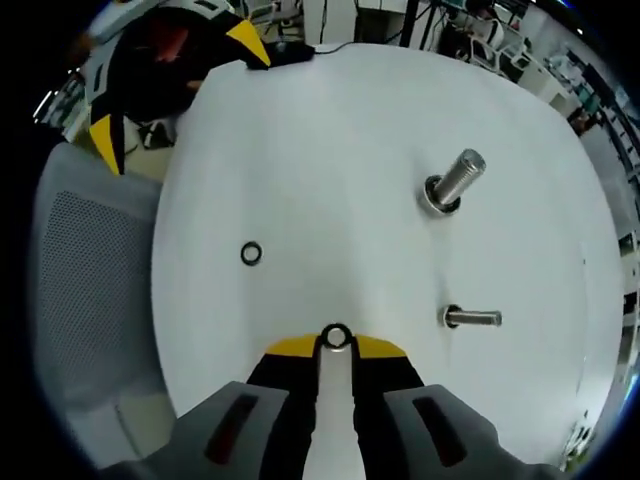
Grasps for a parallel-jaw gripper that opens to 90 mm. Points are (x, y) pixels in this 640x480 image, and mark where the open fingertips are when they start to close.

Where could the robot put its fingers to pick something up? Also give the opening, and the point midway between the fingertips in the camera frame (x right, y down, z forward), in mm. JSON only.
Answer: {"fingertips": [[433, 163], [473, 203]], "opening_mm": 41, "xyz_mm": [90, -44, 128]}

